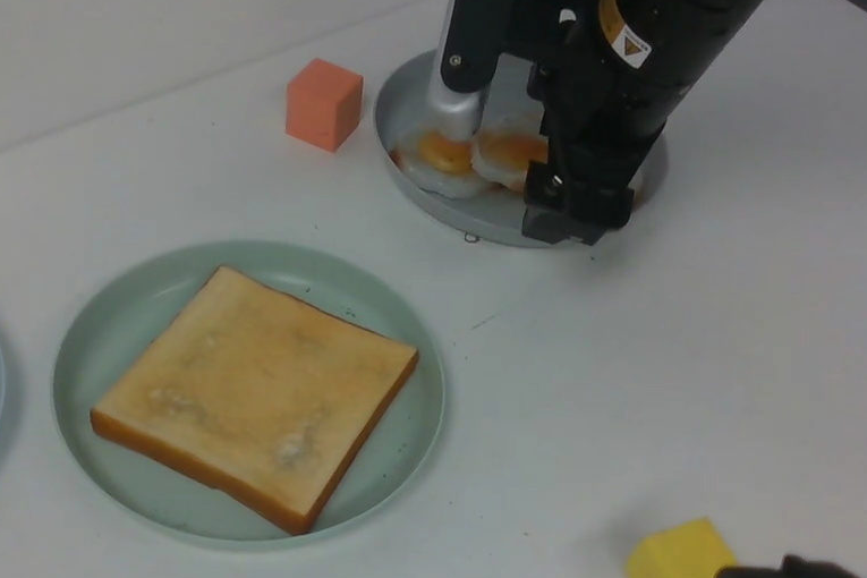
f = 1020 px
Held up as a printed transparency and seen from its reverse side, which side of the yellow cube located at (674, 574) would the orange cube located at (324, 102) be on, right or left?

right

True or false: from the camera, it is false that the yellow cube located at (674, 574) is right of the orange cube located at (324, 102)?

false

